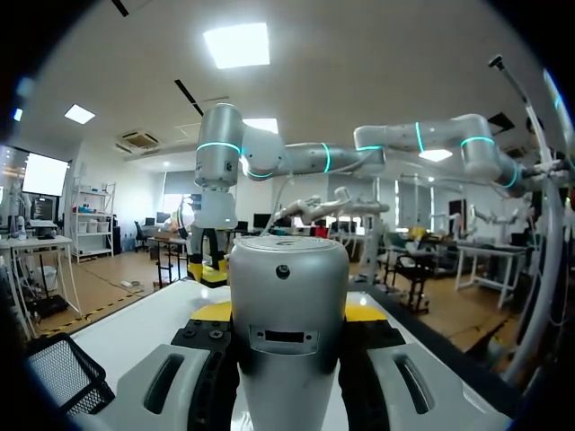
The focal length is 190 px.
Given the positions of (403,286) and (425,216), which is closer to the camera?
(403,286)

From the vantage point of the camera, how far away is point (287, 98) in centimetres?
219.8

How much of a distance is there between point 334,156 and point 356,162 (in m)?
0.081

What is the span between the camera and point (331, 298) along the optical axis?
0.070 m

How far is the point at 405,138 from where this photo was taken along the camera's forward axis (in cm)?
46.6

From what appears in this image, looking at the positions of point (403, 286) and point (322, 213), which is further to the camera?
point (403, 286)

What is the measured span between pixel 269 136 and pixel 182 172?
512.5 centimetres

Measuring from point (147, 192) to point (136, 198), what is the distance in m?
0.480

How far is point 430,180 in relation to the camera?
4.126 m

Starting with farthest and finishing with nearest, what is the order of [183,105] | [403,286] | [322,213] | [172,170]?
[172,170], [403,286], [183,105], [322,213]

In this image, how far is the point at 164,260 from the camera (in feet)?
10.626

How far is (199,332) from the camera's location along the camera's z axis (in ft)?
0.217

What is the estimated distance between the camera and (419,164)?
3.906m

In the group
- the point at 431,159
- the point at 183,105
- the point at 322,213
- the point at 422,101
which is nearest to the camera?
the point at 322,213

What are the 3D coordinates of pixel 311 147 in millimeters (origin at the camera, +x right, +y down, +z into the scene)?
(55, -208, 503)

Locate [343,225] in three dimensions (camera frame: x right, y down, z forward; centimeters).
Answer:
(137.1, 10.3, 490.1)

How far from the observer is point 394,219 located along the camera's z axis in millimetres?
4434

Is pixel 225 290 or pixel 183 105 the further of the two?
pixel 183 105

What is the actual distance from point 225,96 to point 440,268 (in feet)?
16.455

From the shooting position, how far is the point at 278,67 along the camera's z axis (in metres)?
1.584

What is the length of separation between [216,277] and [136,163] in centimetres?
546.0

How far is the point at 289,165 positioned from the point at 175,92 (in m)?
2.553

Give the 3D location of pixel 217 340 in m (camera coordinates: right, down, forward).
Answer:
(-0.030, 0.049, 0.063)
